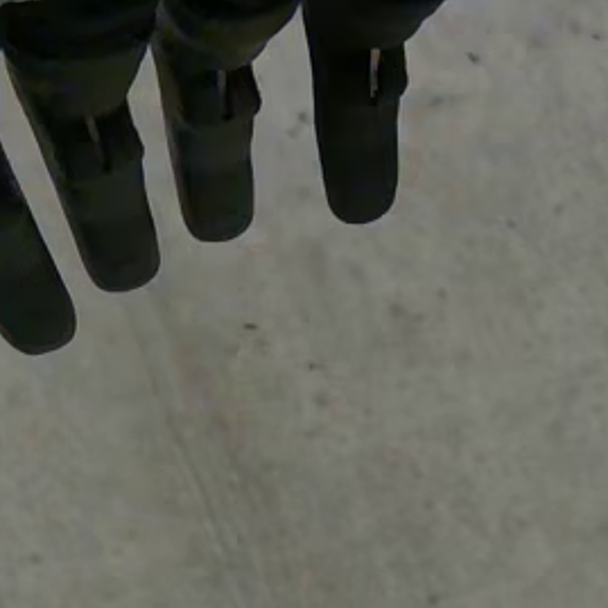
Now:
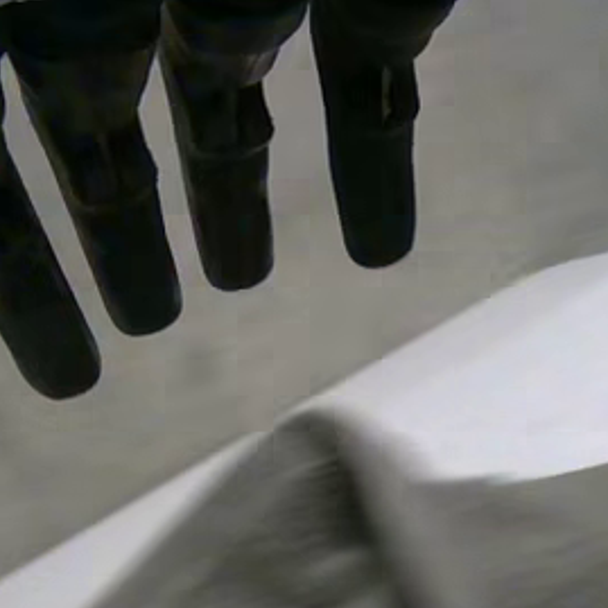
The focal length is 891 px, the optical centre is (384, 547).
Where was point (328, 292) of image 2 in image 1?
out of view
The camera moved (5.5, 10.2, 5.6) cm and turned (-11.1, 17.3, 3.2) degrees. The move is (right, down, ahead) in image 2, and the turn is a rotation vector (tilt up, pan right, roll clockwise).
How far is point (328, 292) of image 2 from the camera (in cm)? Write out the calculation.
Match in image 1: out of view, so can't triangulate
Depth ≈ 80.8 cm
